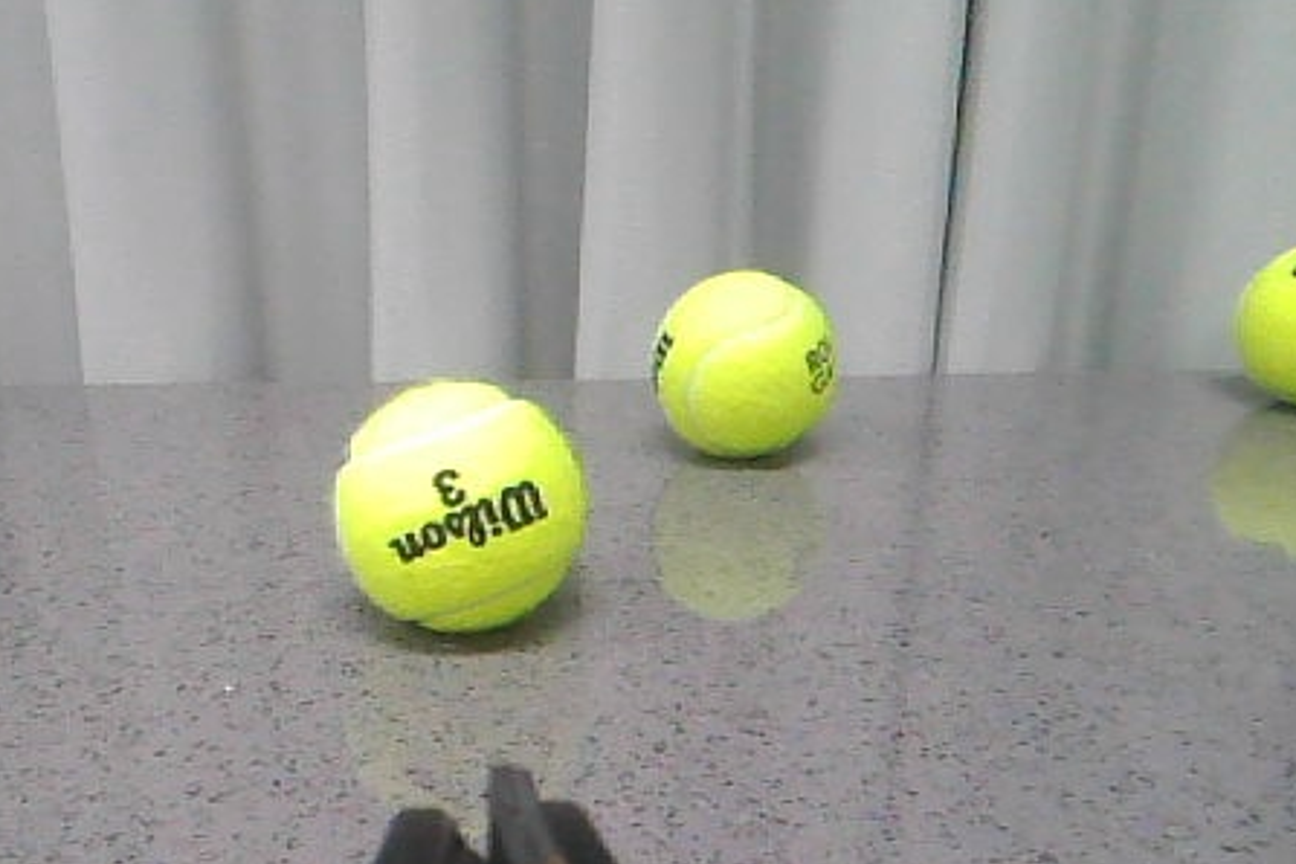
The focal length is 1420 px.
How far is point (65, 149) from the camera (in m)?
0.64
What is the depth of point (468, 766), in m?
0.34
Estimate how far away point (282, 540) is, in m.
0.49
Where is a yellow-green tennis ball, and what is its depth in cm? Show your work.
Pixel: (459, 505)
Edges: (334, 507), (587, 507)
Apparent size = 587 - 334 = 253 px
True size ≈ 7.0 cm
Distance = focal length × true size / apparent size = 1420 × 7.0 / 253 = 39.3 cm
